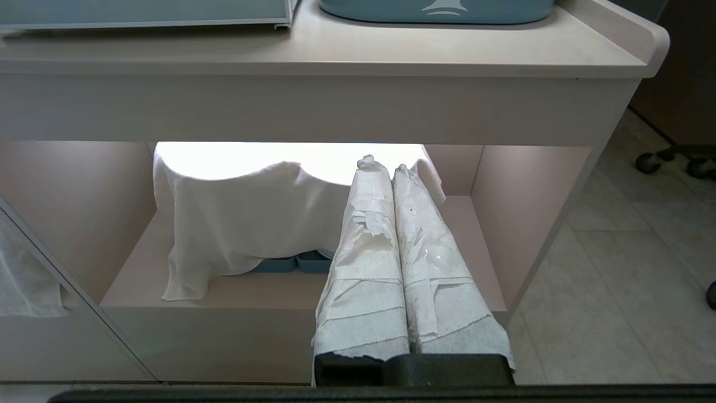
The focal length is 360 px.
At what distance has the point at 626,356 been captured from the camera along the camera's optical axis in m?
1.09

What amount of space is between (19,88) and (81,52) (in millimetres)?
82

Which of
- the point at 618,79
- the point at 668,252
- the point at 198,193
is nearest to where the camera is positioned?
the point at 618,79

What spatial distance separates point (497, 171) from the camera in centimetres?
78.0

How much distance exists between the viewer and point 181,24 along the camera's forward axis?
41.4 centimetres

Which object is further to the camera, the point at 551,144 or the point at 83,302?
the point at 83,302

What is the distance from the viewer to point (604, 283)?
1260mm

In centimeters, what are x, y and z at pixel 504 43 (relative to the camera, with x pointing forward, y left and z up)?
(41.9, -16.7, 18.4)

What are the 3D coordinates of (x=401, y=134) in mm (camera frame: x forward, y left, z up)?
(441, -50, 82)

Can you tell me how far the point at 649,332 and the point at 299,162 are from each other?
1.24 meters

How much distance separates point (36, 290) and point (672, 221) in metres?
2.05

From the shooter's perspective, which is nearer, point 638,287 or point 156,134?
point 156,134

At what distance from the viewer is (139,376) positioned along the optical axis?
3.076 feet

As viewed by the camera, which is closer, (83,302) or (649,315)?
(83,302)

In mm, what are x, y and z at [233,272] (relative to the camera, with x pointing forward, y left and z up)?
(747, 260, -144)

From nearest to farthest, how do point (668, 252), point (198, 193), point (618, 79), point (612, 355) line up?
point (618, 79), point (198, 193), point (612, 355), point (668, 252)

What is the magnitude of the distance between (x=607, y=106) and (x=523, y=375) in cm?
87.7

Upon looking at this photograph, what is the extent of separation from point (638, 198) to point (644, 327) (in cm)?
63.3

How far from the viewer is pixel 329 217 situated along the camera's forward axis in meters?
0.66

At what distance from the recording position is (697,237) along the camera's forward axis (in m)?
1.42

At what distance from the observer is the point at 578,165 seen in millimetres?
488

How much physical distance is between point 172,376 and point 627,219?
1.70 meters

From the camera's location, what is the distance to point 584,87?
1.310 ft
